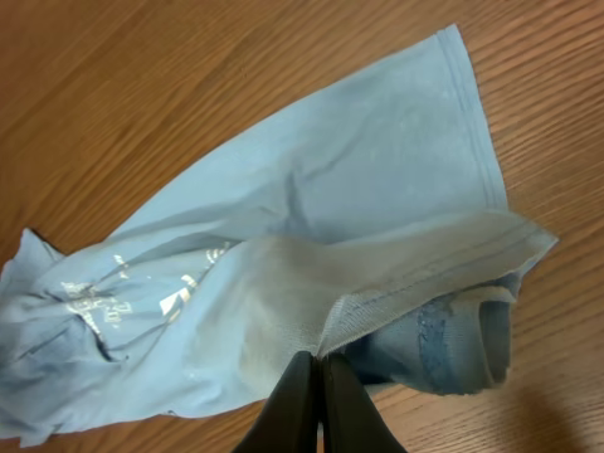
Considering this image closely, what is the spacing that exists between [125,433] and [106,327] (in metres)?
0.125

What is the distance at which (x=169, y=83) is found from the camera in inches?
16.47

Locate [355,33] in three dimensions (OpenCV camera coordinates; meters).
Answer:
(0.046, -0.166, 0.348)

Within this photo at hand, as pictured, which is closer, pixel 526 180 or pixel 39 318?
pixel 526 180

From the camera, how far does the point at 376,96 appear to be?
343 mm

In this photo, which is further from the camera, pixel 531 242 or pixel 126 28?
pixel 126 28

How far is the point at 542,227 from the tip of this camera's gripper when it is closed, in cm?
27.8

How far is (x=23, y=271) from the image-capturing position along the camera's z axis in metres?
0.504

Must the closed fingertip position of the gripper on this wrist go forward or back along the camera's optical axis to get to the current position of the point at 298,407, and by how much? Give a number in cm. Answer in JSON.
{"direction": "back", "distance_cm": 2.9}

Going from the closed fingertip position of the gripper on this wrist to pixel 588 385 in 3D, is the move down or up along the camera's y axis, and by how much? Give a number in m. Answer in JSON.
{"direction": "down", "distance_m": 0.086}

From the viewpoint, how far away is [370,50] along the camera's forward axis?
0.344 meters

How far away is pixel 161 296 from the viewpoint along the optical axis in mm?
419

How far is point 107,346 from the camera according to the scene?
1.491 feet

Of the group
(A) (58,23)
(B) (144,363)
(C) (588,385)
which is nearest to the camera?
(C) (588,385)

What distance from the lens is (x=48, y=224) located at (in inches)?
19.27

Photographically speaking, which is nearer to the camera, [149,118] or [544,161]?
[544,161]

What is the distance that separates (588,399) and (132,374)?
1.363ft

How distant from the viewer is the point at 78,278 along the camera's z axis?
45.6cm

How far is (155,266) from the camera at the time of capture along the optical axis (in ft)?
1.364

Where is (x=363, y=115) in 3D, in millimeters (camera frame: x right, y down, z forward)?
(52, -95, 345)

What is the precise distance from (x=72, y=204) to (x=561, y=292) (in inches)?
19.56

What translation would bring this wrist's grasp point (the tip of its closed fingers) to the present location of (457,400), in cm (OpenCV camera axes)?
(12.6, 11.1, 23.9)

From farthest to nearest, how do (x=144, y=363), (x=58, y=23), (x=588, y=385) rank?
(x=58, y=23) → (x=144, y=363) → (x=588, y=385)

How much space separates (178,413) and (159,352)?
70 millimetres

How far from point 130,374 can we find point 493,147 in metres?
0.413

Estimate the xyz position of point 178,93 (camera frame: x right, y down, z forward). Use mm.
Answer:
(-124, -134, 415)

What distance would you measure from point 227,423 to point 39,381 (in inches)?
9.48
